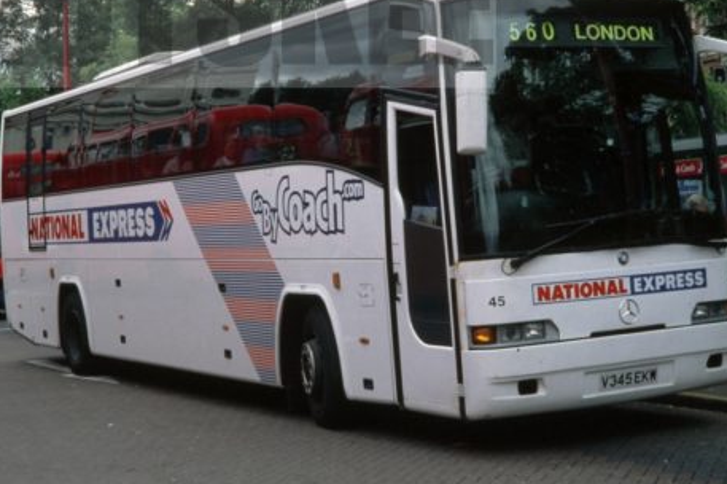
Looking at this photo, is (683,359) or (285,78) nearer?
(683,359)

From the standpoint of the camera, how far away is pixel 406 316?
10562 millimetres

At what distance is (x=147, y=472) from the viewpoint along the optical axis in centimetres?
1012

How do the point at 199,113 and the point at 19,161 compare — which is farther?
the point at 19,161

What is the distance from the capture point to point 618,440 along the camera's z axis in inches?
417

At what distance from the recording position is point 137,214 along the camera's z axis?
1556 centimetres

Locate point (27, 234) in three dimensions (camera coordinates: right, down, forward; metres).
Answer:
(-4.52, -0.10, 19.23)

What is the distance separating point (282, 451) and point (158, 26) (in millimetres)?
25607

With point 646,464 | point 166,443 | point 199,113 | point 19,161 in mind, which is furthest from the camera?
point 19,161

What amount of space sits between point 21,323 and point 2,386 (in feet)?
9.39

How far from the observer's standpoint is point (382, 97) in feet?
35.3

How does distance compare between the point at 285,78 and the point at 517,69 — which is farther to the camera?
the point at 285,78

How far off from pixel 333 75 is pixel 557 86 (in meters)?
2.20

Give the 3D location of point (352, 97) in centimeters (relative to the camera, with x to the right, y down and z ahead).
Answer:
(-9, -113, 1119)

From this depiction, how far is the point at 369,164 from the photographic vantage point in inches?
430

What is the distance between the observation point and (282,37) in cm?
1254

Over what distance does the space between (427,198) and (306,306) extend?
95.9 inches

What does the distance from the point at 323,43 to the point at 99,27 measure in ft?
99.3

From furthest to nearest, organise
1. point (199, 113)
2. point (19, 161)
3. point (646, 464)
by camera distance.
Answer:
point (19, 161), point (199, 113), point (646, 464)

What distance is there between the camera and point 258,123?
1279 centimetres

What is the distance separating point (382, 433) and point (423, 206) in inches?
87.2

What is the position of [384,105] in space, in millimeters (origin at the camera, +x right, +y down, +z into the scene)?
(155, -1021, 10738)

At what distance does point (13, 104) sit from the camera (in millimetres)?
56748
